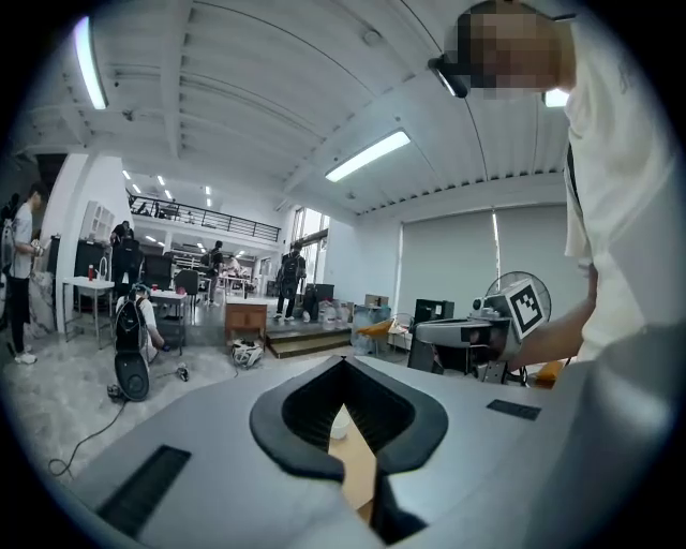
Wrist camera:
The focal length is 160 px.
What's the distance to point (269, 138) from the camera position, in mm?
1702 mm or so.
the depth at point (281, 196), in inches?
112.5 in from the camera.
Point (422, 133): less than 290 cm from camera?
yes
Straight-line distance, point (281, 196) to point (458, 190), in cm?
Best guess: 329.9 cm.
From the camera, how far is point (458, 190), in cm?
Looks like 233.3 cm.
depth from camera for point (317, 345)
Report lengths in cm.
About 264.2 cm.
